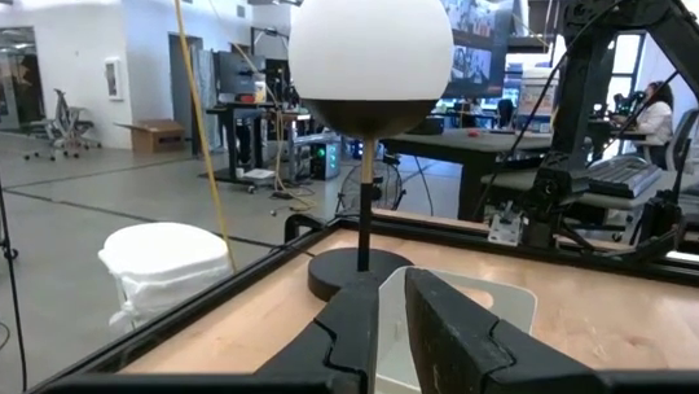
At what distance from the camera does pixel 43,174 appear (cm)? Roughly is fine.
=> 480
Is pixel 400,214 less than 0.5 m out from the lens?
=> no
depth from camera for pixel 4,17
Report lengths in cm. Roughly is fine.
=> 558
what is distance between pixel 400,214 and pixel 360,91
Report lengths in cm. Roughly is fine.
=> 49
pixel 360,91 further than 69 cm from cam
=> no
